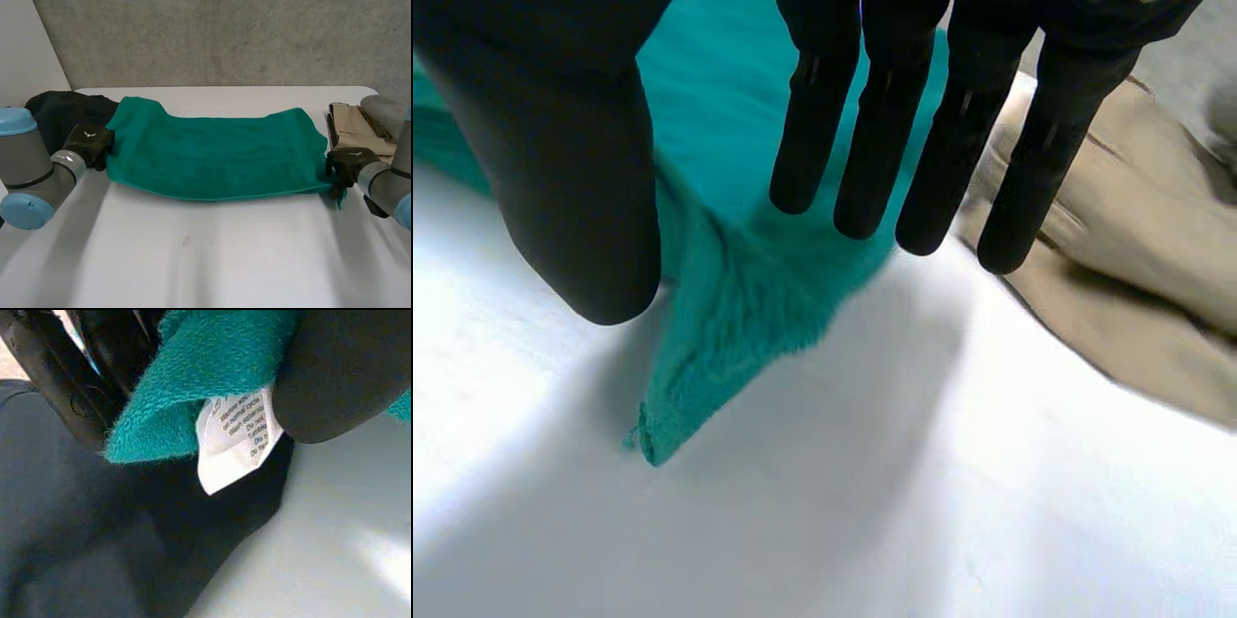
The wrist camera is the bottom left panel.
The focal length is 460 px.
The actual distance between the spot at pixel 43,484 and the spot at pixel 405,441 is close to fourteen centimetres.
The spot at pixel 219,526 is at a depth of eighteen centimetres.
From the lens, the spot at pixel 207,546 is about eighteen centimetres away.
